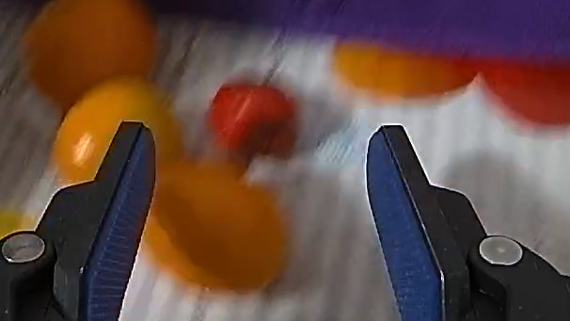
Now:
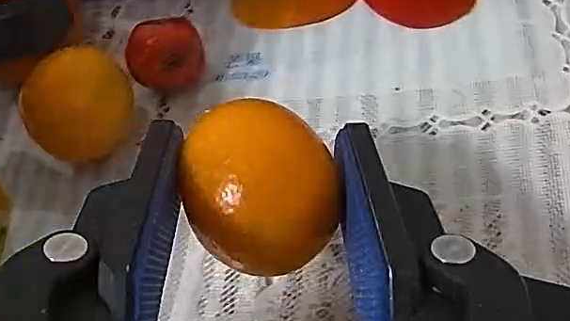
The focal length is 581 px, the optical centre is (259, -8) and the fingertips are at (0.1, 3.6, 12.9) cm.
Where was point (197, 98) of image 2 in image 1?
[284, 166]
